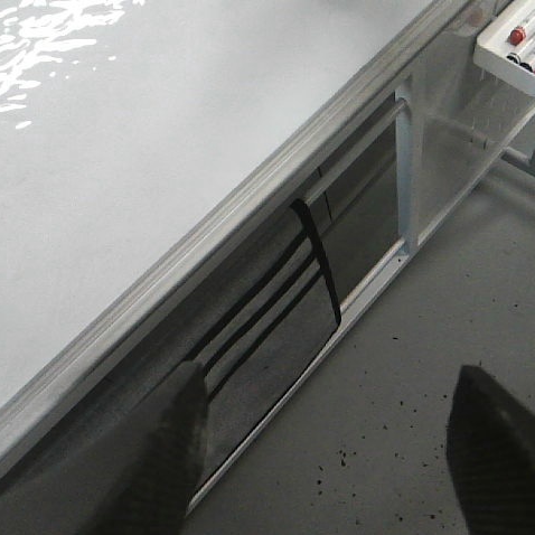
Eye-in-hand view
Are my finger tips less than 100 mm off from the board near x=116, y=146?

nope

